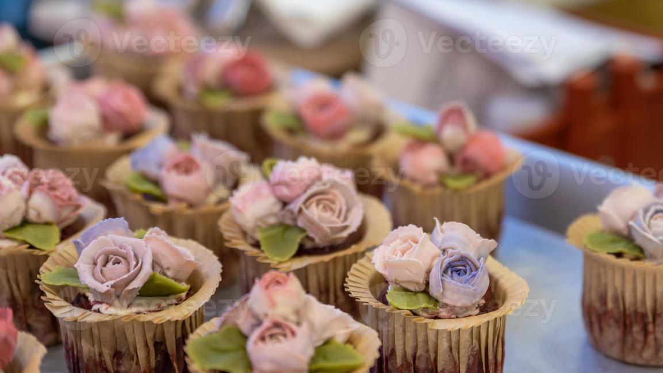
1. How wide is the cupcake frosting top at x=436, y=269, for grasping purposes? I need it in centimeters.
4.6 centimeters
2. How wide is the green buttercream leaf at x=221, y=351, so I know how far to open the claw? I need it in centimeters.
1.6 centimeters
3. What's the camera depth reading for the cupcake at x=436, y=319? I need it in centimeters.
57.0 centimeters
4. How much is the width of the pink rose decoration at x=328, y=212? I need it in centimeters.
2.9 centimeters
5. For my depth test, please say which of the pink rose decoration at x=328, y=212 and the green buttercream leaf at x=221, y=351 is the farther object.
the pink rose decoration
